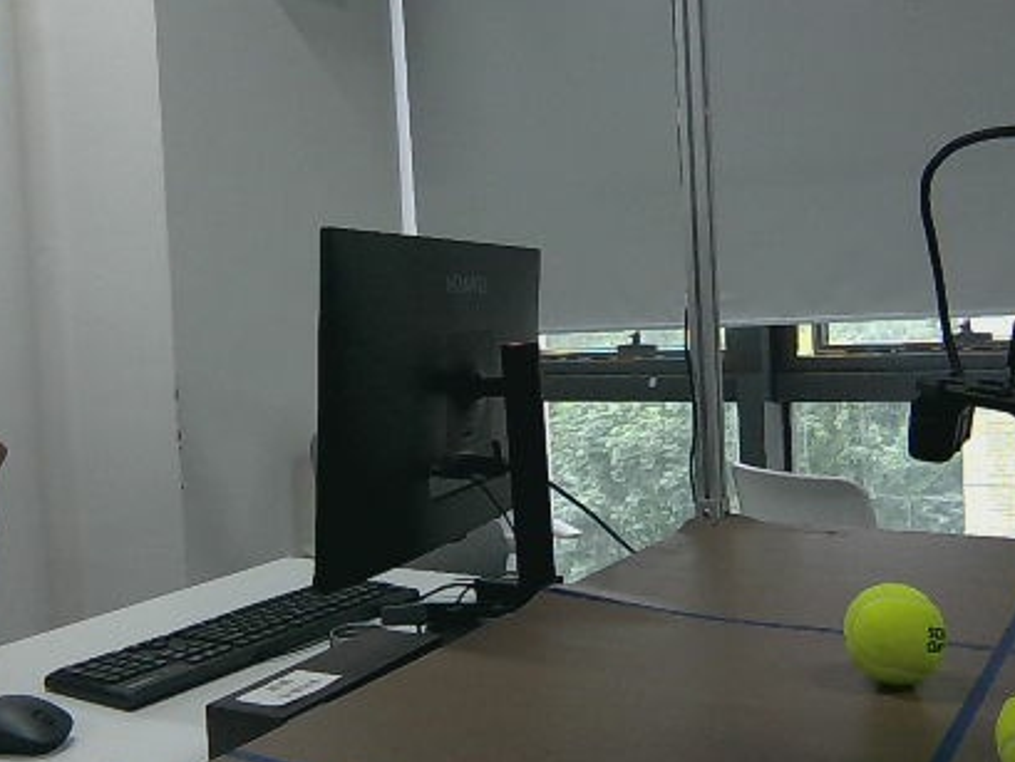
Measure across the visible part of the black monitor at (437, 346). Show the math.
Actual span ≈ 31.4 cm
Endpoints: (434, 548), (440, 238)
Span in the image = sqrt((440 - 434)^2 + (548 - 238)^2) = 310 px
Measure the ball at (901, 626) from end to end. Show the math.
Actual span ≈ 6.6 cm
Endpoints: (861, 667), (929, 599)
Span in the image = sqrt((929 - 861)^2 + (667 - 599)^2) = 96 px
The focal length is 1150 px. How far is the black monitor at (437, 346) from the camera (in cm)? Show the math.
Depth = focal length * actual span / span in the image = 1150 * 31.4 / 310 = 116.5 cm
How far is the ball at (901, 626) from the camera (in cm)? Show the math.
Depth = focal length * actual span / span in the image = 1150 * 6.6 / 96 = 79.1 cm
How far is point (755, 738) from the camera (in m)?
0.715
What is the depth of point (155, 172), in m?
2.260
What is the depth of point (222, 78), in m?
2.404
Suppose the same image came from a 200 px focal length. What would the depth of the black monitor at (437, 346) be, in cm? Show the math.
Depth = focal length * actual span / span in the image = 200 * 31.4 / 310 = 20.3 cm
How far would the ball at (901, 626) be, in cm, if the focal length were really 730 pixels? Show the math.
Depth = focal length * actual span / span in the image = 730 * 6.6 / 96 = 50.2 cm
